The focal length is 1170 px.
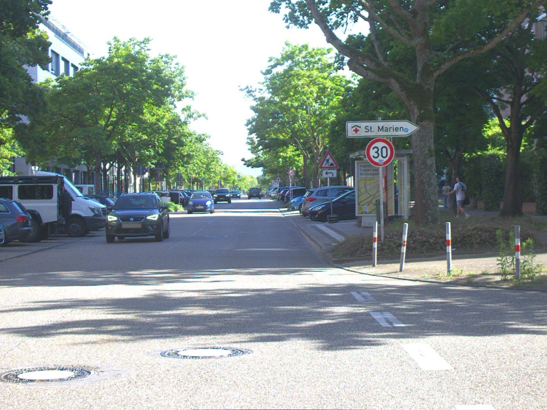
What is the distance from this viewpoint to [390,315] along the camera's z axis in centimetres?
1356

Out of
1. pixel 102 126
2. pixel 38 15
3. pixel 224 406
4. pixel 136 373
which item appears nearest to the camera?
pixel 224 406

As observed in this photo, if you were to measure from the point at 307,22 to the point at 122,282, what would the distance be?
14.4 m

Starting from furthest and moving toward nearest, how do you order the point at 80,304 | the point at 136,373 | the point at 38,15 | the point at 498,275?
the point at 38,15
the point at 498,275
the point at 80,304
the point at 136,373

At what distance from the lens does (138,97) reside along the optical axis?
65.8 meters

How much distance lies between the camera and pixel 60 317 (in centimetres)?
1375

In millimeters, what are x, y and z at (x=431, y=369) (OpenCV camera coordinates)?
(1278, 1325, 9500)

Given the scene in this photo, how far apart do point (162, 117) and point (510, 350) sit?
204 feet

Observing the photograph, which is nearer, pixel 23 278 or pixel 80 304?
pixel 80 304

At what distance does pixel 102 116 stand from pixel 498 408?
64.9 metres

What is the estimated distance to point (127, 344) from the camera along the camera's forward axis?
1121 cm

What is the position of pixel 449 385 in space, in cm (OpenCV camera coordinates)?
(130, 132, 866)

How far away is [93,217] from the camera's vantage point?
4198 centimetres

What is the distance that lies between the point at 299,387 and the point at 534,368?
2125 millimetres

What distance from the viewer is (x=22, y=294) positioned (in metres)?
17.5

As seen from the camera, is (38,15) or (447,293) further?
(38,15)

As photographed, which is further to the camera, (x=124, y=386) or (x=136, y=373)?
(x=136, y=373)

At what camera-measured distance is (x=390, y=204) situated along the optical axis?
114ft

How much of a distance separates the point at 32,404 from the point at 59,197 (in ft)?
94.1

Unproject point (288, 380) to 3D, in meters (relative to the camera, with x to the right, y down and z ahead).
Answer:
(0.12, 1.35, 9.04)

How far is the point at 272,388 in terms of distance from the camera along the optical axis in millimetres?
8616

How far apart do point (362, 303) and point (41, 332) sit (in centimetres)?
458

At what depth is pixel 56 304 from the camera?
15385mm
